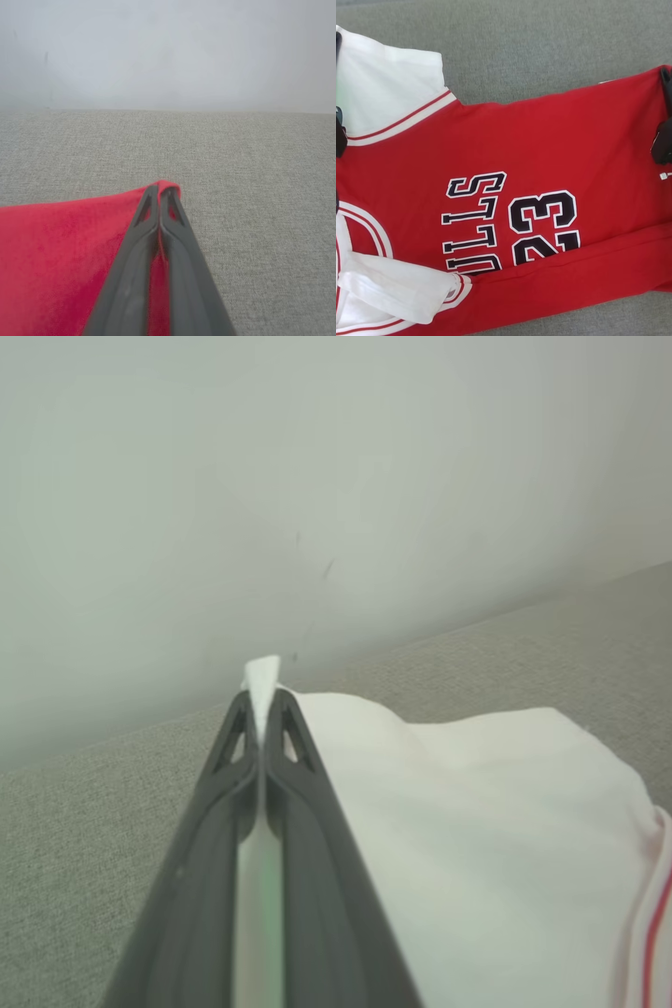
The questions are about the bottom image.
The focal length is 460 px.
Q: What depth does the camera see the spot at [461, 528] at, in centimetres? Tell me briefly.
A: Approximately 48.0 cm.
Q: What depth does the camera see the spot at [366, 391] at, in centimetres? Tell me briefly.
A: Approximately 34.7 cm.
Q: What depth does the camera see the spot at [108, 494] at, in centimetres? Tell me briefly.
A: Approximately 28.0 cm.
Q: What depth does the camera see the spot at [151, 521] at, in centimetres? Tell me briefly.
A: Approximately 30.5 cm.
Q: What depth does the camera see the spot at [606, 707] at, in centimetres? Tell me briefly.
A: Approximately 33.6 cm.
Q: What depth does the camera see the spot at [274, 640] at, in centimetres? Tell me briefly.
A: Approximately 42.7 cm.
